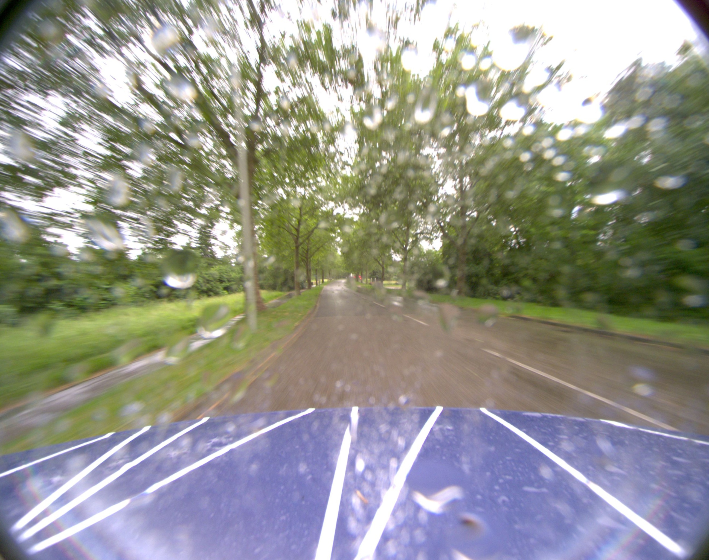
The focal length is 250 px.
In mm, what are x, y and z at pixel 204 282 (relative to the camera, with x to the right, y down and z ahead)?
(-23305, -69, 38336)

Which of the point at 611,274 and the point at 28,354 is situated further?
the point at 611,274

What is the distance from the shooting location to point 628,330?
6.11 metres

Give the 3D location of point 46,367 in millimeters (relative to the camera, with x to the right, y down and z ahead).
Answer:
(-10503, 2880, 8452)

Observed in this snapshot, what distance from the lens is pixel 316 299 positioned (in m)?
20.2

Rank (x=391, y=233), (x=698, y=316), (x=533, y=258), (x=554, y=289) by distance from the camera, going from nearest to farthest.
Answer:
(x=698, y=316), (x=554, y=289), (x=533, y=258), (x=391, y=233)

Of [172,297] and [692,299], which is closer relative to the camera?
[692,299]

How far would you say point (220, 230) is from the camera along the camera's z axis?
7219 mm

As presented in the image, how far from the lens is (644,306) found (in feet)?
42.9

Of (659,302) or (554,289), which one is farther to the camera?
(554,289)

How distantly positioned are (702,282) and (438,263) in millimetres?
25646

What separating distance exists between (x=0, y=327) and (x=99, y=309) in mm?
6196

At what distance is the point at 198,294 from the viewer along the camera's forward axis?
117 feet

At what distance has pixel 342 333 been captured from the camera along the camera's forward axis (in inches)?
301

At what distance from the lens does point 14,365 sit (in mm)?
8231

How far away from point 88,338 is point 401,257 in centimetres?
3390

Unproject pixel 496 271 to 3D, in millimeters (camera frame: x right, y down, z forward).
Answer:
(16457, -1259, 29101)

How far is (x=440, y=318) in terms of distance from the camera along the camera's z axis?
9.81 metres

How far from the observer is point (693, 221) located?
380 inches

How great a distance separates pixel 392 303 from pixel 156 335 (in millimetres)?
13295

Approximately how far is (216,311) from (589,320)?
83.3 ft

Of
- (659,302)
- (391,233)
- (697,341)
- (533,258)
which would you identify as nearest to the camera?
(697,341)

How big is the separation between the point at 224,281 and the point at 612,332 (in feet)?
156
